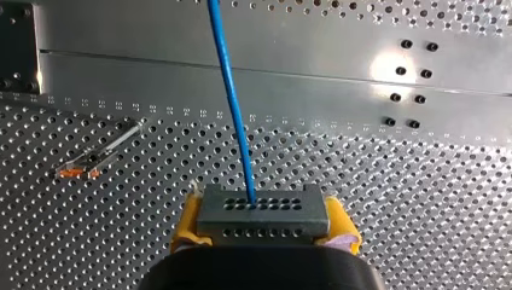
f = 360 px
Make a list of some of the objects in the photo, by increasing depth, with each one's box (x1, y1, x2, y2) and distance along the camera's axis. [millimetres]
orange and metal tool: [56, 121, 141, 179], 304 mm
black metal bracket: [0, 1, 40, 94], 411 mm

